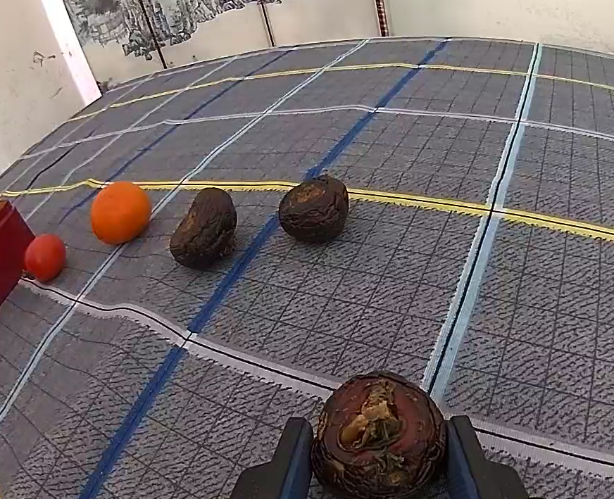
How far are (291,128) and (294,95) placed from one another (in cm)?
7.8

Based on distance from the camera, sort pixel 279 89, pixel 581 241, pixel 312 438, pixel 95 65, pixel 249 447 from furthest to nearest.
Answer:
pixel 95 65, pixel 279 89, pixel 581 241, pixel 249 447, pixel 312 438

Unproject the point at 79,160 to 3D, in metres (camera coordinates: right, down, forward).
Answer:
(-0.263, -0.111, 0.447)

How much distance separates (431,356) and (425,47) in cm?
39.6

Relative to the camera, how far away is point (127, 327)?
0.639 ft

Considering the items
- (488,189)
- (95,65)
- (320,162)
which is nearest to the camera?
(488,189)

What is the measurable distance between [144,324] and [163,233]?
0.073 metres

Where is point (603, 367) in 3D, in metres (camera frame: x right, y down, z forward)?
(0.098, 0.037, 0.116)

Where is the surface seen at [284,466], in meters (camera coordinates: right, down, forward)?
(-0.006, 0.048, 0.089)

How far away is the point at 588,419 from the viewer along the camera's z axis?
105 mm

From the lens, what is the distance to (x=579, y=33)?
594 mm

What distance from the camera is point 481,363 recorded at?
0.133 m

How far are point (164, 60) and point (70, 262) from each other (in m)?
1.406

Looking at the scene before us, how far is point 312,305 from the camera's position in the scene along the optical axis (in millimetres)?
174

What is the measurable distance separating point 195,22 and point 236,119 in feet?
3.719

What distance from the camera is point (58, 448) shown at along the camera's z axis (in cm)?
15.1

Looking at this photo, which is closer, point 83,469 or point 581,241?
point 83,469

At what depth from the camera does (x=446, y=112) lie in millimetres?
283

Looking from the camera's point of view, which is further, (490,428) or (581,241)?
(581,241)

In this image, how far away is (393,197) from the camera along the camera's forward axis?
8.53 inches

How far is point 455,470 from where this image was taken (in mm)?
88

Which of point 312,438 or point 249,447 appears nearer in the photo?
point 312,438
